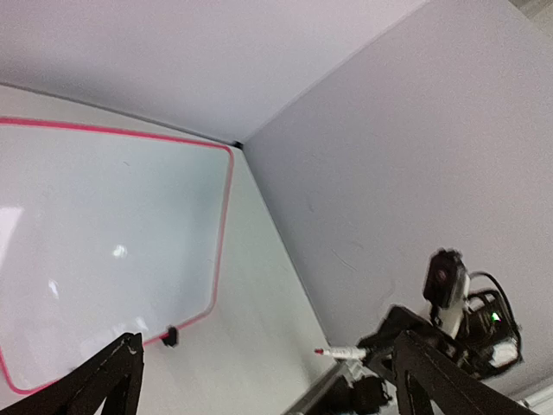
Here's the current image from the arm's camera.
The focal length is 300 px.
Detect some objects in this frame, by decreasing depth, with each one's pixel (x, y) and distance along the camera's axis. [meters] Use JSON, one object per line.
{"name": "small black clip", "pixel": [171, 339], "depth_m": 0.390}
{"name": "whiteboard with pink frame", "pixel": [105, 234], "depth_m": 0.278}

